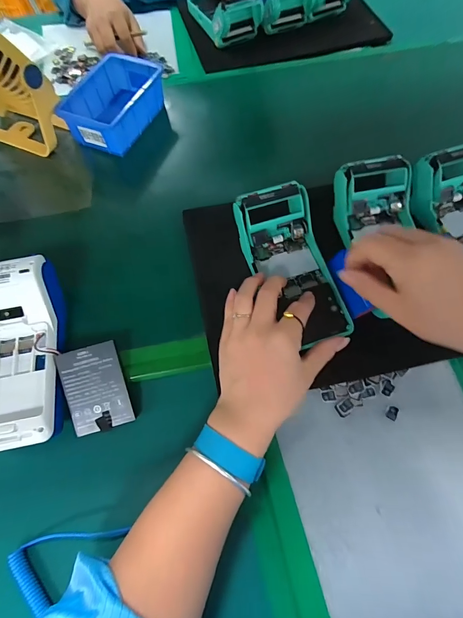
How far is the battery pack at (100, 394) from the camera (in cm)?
33.3
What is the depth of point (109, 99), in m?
0.46
